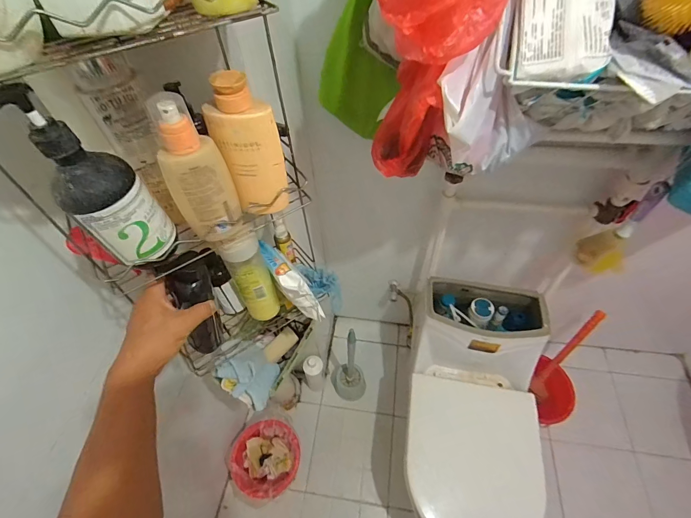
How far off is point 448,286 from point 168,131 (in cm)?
96.1

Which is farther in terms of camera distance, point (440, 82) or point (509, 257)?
point (509, 257)

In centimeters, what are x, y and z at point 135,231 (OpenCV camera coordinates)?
(-22.2, -2.9, 35.7)

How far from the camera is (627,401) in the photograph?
1418 mm

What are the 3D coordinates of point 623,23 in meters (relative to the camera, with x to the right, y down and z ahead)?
(0.309, -0.262, 0.375)

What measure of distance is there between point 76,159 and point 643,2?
0.583m

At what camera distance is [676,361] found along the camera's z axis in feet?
5.096

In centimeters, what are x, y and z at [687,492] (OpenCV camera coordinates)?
(129.4, 88.4, 127.9)

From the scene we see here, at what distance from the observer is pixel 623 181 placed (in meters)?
0.791

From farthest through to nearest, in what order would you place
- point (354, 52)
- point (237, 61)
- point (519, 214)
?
point (519, 214)
point (354, 52)
point (237, 61)

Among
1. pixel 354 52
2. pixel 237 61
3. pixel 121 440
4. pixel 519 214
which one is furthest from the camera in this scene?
pixel 519 214

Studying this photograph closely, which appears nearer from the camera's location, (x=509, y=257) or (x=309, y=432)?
(x=509, y=257)

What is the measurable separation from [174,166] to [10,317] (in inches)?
19.66

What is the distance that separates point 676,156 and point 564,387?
947 millimetres

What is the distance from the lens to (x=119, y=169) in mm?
330

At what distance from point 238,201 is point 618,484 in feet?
5.682

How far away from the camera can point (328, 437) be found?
54.26 inches

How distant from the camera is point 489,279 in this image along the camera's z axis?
1243 mm

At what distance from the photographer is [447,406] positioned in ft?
3.315

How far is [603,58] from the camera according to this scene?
13.80 inches

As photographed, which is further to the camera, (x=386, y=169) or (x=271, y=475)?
(x=271, y=475)

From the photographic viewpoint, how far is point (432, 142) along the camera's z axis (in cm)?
47.9

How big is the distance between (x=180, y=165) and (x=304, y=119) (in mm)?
529
